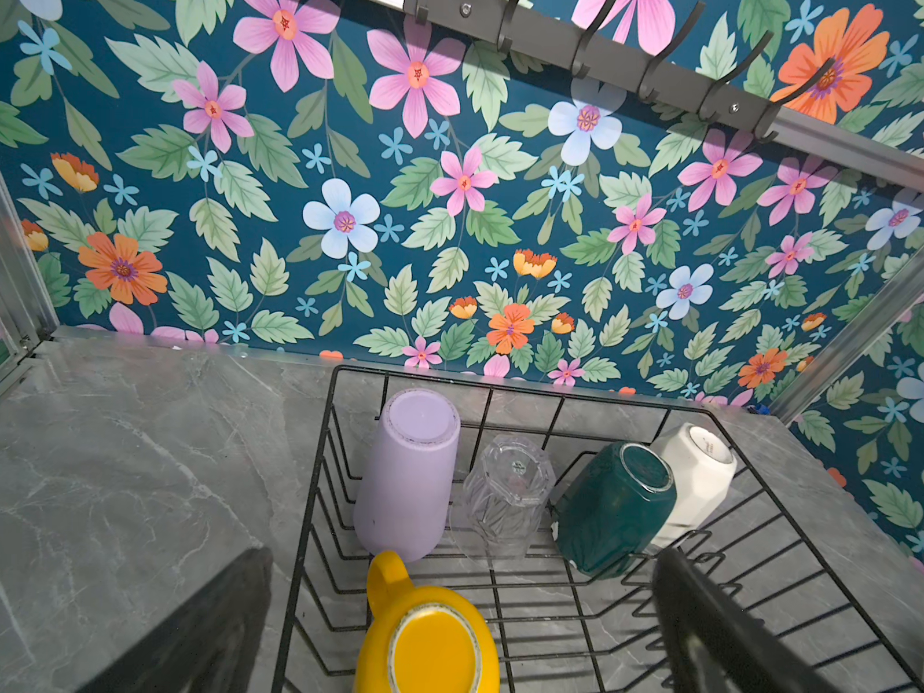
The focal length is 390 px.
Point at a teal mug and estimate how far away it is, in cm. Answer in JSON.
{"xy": [614, 508], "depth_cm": 32.8}
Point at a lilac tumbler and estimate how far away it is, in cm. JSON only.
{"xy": [402, 503], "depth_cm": 30.1}
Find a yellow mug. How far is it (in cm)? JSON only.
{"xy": [429, 648], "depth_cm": 21.4}
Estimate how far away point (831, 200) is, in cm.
52.7
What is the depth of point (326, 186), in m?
0.439
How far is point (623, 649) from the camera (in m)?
0.358
